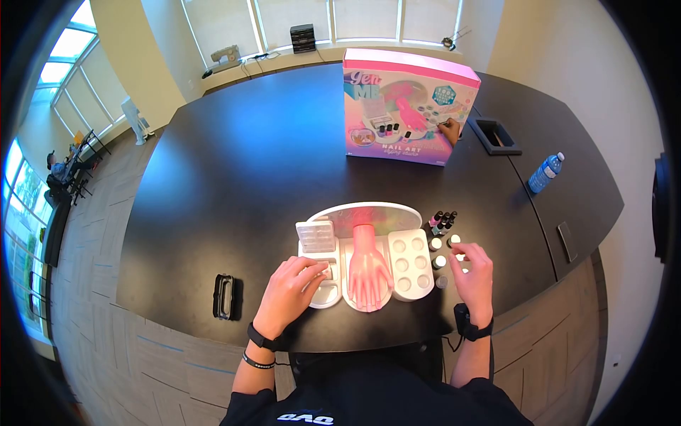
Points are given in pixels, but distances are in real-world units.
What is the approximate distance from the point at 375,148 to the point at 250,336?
21.81 inches

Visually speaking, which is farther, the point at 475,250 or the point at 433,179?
the point at 433,179

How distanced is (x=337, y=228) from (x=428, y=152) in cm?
34.2

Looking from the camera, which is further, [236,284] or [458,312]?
[236,284]

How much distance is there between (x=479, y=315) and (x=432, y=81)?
0.471m

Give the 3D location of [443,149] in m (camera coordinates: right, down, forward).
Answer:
(0.301, -0.168, 0.553)

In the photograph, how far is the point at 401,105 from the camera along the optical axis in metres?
0.455

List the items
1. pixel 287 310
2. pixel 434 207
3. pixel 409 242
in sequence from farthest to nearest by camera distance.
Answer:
pixel 434 207 > pixel 409 242 > pixel 287 310

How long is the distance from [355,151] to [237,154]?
170.9cm

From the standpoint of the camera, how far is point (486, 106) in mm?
835

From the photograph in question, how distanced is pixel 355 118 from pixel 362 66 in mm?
147

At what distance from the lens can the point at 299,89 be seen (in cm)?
162.1

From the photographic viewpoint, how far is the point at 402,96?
0.434 m

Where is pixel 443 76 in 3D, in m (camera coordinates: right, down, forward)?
(0.229, -0.283, 0.367)

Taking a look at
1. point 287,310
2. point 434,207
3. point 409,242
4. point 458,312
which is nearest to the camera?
point 287,310

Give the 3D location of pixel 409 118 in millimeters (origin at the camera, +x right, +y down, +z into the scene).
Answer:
(179, -221, 482)

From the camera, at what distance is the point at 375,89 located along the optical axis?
0.428 metres

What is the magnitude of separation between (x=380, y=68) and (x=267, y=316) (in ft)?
1.696

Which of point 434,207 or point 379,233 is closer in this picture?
point 379,233

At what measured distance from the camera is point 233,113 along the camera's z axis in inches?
66.83

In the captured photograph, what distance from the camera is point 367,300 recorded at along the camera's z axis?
0.390 meters

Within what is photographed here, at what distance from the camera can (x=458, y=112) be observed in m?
0.434

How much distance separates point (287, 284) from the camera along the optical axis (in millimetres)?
317
